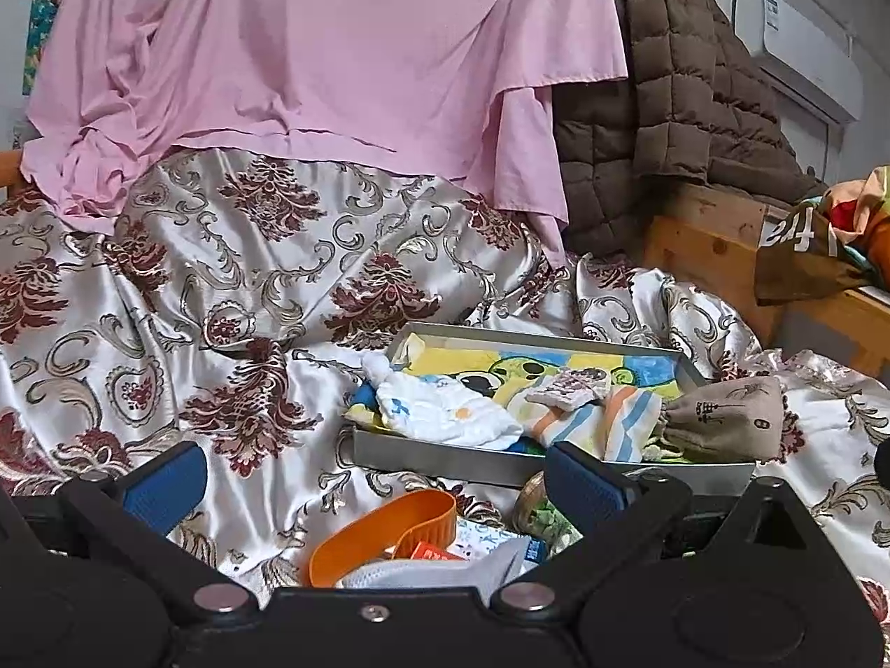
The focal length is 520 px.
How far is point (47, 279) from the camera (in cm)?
48.7
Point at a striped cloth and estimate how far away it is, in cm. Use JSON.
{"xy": [608, 423], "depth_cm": 41.5}
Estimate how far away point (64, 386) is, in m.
0.343
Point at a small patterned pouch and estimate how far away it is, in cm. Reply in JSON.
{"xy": [569, 384], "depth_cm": 47.4}
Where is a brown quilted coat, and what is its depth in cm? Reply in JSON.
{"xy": [678, 104], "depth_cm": 70.4}
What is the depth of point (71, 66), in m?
0.901
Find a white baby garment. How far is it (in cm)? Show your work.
Pixel: (440, 409)
Opposite edges: (374, 389), (518, 438)
Apparent size = √((518 − 374)² + (438 − 389)²) = 152 px
Real size ≈ 13.5 cm
Distance = focal length × real size ÷ apparent size = 520 × 13.5 ÷ 152 = 46.2 cm
